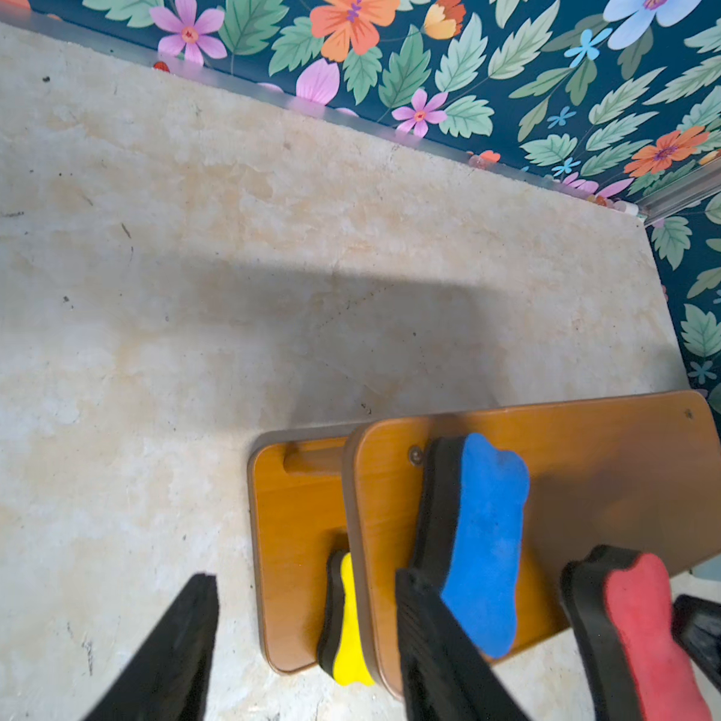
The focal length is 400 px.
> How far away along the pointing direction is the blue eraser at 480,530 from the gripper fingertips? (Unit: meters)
Roughly 0.05m.
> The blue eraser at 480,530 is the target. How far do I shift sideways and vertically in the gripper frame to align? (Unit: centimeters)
It's 6cm right and 3cm down in the gripper's frame.
